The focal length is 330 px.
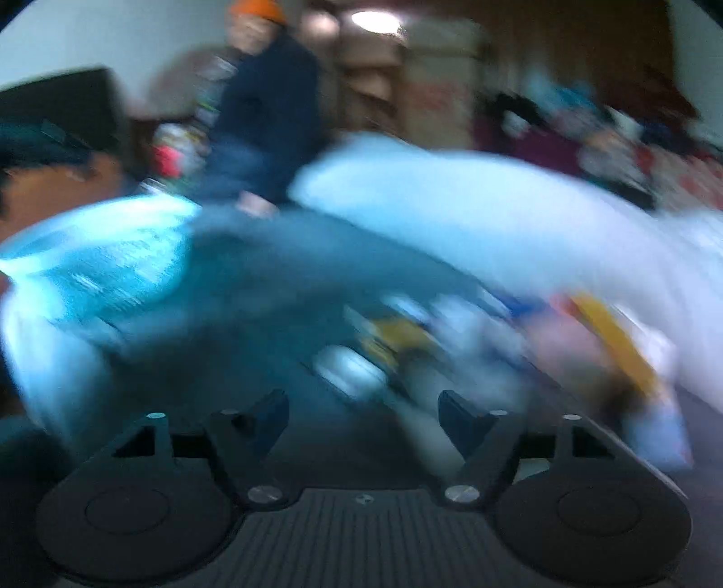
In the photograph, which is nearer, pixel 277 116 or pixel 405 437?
pixel 405 437

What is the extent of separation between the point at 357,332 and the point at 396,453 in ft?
0.544

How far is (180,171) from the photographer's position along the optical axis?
63.72 inches

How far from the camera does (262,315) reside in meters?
0.384

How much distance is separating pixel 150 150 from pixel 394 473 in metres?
2.220

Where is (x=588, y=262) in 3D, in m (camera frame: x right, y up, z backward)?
(0.302, 0.064, -0.372)

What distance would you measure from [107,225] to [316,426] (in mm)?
543

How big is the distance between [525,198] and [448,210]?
13.9 cm

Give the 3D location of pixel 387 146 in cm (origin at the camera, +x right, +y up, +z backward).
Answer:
(8.4, 53.8, -101.9)

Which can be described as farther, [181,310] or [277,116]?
[277,116]

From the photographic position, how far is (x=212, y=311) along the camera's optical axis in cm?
37.9

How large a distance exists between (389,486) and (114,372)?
0.270 metres

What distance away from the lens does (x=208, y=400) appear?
25.1cm

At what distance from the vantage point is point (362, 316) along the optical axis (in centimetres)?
39.6

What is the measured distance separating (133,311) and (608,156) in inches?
74.42

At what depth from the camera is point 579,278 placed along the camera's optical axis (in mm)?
378

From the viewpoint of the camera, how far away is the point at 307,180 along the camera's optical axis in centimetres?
87.1

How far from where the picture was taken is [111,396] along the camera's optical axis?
23.0 cm

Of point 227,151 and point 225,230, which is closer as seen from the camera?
point 225,230

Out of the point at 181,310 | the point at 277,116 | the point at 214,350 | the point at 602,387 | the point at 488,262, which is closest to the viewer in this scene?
the point at 602,387

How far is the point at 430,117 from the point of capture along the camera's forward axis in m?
1.677

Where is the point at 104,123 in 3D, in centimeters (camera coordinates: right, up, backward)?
(-140.0, 101.5, -120.6)

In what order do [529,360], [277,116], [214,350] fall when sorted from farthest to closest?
1. [277,116]
2. [214,350]
3. [529,360]
